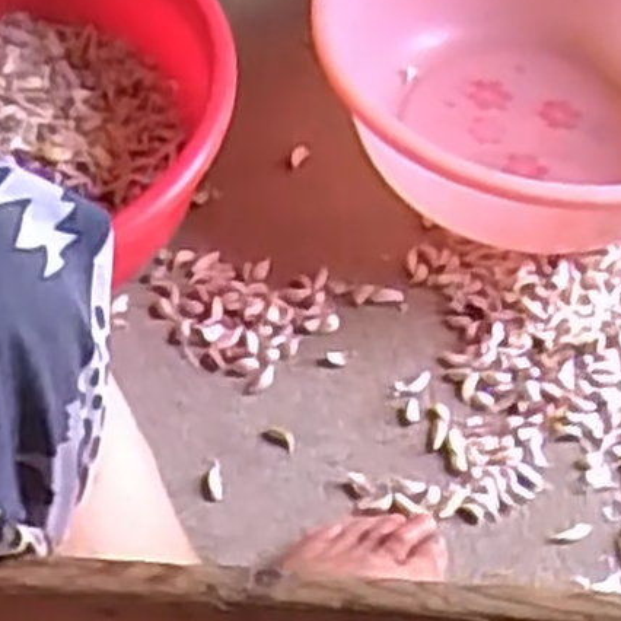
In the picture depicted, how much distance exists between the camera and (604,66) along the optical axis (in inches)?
40.87

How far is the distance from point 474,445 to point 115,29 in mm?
475

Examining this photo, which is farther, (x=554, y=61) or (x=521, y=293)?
(x=554, y=61)

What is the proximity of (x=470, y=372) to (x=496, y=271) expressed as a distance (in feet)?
0.308

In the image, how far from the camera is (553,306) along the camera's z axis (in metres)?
0.884

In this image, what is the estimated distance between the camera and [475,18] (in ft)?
3.366

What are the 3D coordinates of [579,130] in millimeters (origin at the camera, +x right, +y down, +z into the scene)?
(226, -151, 989)

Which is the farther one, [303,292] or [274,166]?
[274,166]

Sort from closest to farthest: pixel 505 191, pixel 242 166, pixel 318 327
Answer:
pixel 505 191 → pixel 318 327 → pixel 242 166

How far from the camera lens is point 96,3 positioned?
1.015 metres

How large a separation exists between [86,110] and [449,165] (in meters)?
0.326

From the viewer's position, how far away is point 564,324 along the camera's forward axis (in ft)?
2.860

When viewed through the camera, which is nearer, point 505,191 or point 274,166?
point 505,191

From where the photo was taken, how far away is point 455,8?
1.019 m

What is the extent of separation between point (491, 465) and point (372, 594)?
520 mm

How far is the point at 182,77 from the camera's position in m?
1.036

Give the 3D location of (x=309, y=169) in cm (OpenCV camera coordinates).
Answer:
(0.0, -11.7, 99.4)

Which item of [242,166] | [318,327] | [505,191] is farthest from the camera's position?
[242,166]

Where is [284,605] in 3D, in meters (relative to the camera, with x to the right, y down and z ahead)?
(-0.007, 0.080, 0.310)

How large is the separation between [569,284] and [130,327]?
33.7cm

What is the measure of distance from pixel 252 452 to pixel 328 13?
37.8cm

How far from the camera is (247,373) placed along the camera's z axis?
0.862 m

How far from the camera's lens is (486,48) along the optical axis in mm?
1040
